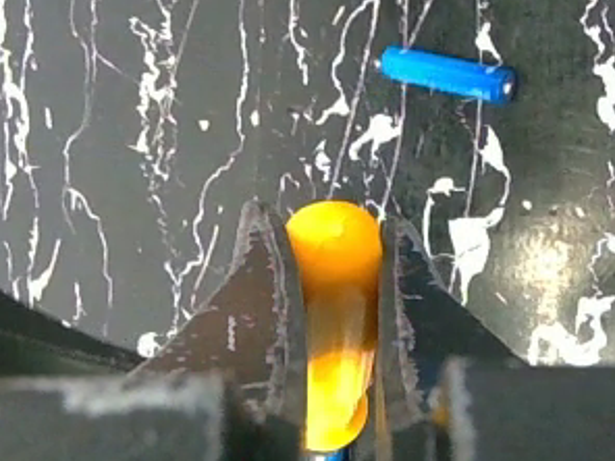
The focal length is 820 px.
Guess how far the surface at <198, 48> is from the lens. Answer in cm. 31.8 cm
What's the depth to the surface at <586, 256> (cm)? 22.7 cm
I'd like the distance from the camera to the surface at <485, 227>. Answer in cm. 24.6 cm
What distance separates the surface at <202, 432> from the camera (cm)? 3.9 cm
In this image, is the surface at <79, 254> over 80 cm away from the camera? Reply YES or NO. NO
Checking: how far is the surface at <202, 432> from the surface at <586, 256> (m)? 0.206 m
